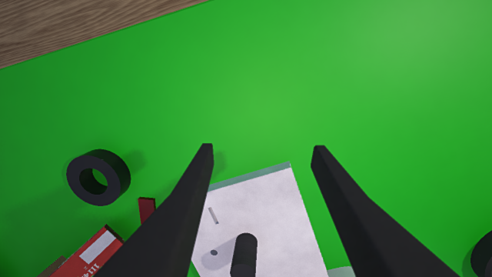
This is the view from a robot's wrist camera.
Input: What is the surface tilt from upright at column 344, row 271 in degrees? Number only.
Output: 0
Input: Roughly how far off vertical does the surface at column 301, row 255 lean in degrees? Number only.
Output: 90
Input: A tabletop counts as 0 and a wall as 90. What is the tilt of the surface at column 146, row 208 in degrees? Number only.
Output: 0
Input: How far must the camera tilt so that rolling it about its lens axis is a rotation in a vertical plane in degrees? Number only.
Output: 71
